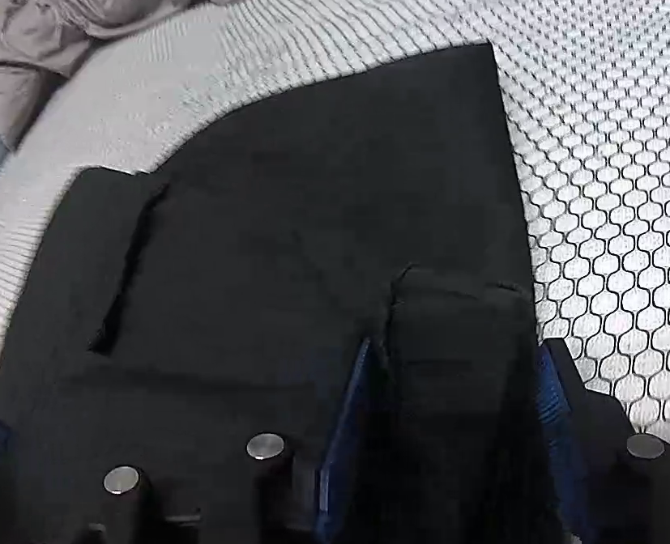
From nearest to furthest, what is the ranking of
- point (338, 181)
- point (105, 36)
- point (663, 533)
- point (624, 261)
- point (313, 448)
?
point (663, 533), point (313, 448), point (624, 261), point (338, 181), point (105, 36)

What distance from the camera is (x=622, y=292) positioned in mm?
151

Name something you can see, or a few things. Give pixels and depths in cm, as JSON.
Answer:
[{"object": "pants", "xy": [304, 257], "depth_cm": 18.9}]

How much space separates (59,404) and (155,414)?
8.1cm

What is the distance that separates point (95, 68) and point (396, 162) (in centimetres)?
73.3

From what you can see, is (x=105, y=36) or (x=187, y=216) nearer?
(x=187, y=216)

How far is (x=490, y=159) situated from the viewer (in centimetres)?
19.2

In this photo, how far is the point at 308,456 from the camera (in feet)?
0.278

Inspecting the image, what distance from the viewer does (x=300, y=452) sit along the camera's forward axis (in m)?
0.085

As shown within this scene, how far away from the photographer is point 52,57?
724 mm

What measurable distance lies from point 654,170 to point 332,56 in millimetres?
260

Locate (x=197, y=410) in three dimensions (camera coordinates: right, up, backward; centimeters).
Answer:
(-5.3, -5.2, -17.8)

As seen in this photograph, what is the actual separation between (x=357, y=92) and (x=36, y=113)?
0.796 m

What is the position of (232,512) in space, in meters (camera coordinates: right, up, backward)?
(-0.018, -0.037, -0.070)

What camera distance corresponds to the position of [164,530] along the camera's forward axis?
3.00 inches

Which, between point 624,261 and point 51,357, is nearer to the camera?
point 624,261

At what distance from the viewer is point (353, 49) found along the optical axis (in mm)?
345

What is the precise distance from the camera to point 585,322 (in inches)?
6.01
